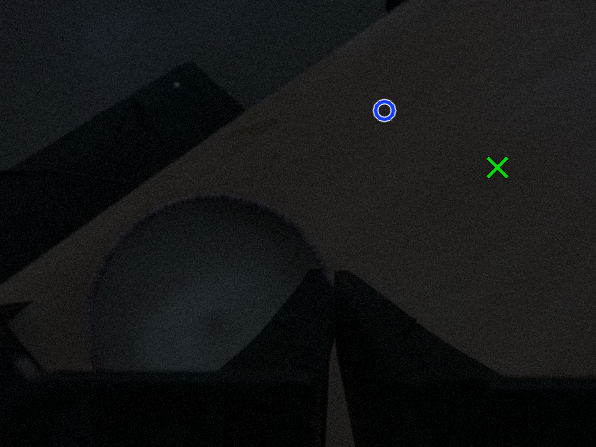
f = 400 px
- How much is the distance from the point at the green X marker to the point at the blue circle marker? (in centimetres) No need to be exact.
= 6
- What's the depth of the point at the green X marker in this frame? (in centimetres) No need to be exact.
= 18
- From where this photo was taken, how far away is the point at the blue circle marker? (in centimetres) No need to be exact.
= 17
